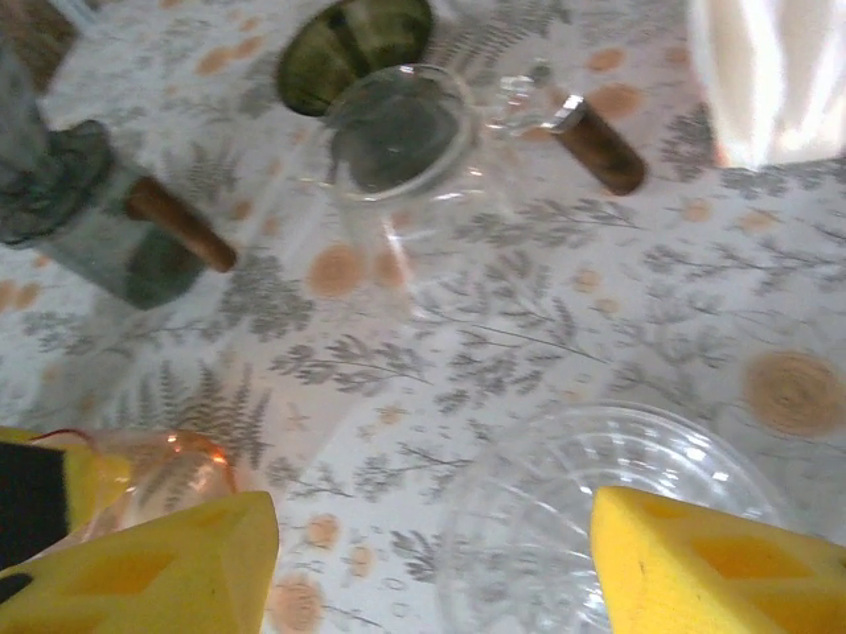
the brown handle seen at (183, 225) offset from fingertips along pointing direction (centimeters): 24.7
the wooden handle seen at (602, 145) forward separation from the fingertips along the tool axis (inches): 7.0
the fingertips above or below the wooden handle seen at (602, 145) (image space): below
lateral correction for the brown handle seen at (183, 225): left
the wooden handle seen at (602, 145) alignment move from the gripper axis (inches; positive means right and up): +3.2, +1.7
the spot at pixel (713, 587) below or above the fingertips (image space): below
